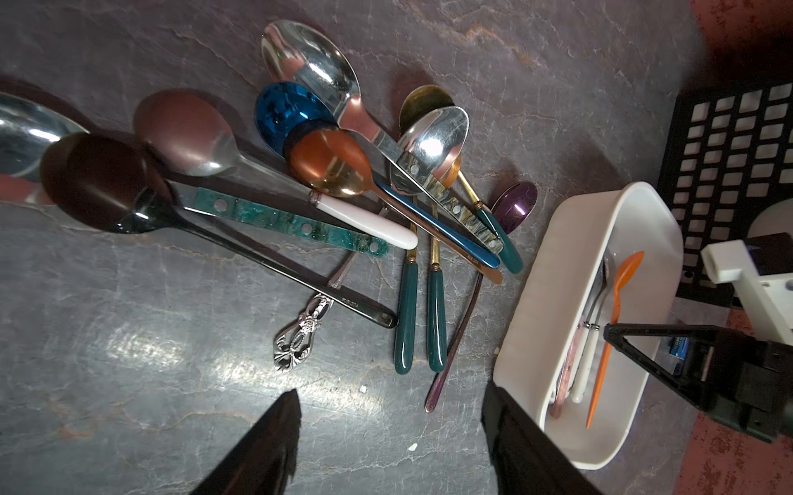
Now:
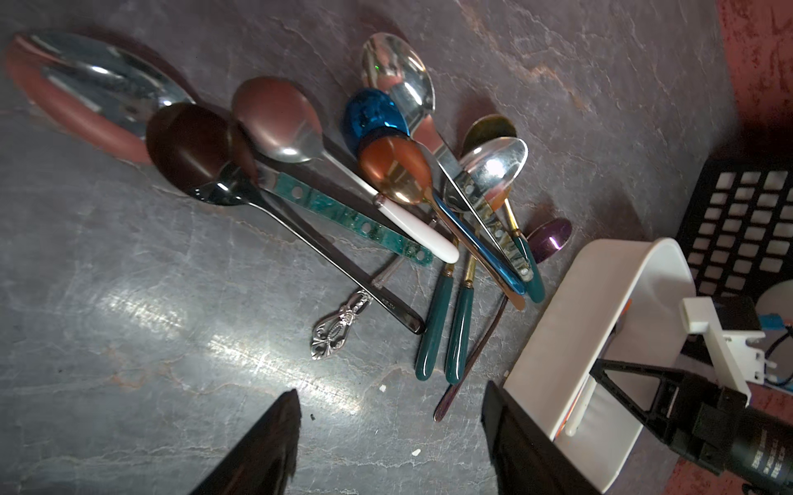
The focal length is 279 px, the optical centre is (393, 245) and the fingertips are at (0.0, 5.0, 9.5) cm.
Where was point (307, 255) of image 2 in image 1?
[251, 268]
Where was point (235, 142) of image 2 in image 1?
[148, 167]
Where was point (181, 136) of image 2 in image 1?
[82, 170]
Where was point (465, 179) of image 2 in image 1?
[408, 160]
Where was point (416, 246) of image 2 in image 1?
[367, 238]
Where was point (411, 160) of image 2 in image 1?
[346, 151]
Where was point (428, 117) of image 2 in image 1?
[353, 102]
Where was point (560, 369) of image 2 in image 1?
[547, 337]
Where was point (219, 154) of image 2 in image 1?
[129, 181]
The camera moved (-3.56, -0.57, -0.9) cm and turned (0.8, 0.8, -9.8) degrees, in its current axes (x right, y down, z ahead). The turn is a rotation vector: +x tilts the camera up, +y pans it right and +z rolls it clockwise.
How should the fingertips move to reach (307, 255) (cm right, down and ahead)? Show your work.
Same point in image 1: (251, 268)
Lens distortion: small
With the camera's turn undone = (251, 268) rotated by (-0.8, -0.8, 9.8) degrees = (244, 247)
Shift in x = 244 − 307 = -63 px
Pixels from centre = 244 − 393 = -149 px
Depth = (focal length × move right − pixels from centre × move ahead) / shift = (279 × (-3.56) − (-149) × (-0.9)) / (-63) = (-993.24 − 134.1) / (-63) = -1127.34 / (-63) = 17.9 cm
Right of the camera = (x − centre x) × depth / focal length = (307 − 393) × 17.9 / 279 = -5.5 cm
Down from the camera = (y − centre y) × depth / focal length = (255 − 245) × 17.9 / 279 = 0.6 cm
From the fingertips = (right, down, depth) − fingertips = (-5.5, 0.6, 17.9) − (0.0, 5.0, 9.5) = (-5.5, -4.4, 8.4) cm
Between the fingers? no
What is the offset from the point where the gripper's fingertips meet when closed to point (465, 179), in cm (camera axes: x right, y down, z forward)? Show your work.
Same point in image 1: (408, 160)
Lens distortion: small
With the camera's turn undone = (408, 160) rotated by (-0.8, -0.8, 9.8) degrees = (418, 168)
Shift in x = 418 − 465 = -47 px
Pixels from centre = 418 − 393 = 25 px
Depth = (focal length × move right − pixels from centre × move ahead) / shift = (279 × (-3.56) − 25 × (-0.9)) / (-47) = (-993.24 − (-22.5)) / (-47) = -970.74 / (-47) = 20.7 cm
Right of the camera ≈ 5.3 cm
Down from the camera ≈ -4.6 cm
From the fingertips = (right, down, depth) − fingertips = (5.3, -4.6, 20.7) − (0.0, 5.0, 9.5) = (5.3, -9.6, 11.2) cm
Between the fingers? no
